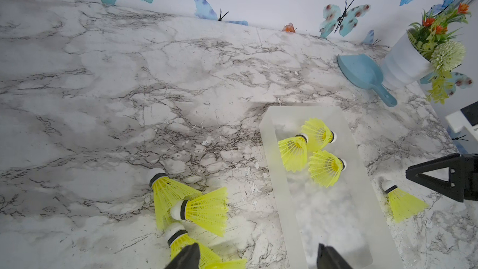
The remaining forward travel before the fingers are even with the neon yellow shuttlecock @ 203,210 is 124 mm.
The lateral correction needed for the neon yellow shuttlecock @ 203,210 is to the left.
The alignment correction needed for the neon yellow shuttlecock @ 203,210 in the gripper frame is 73 mm left and 93 mm down.
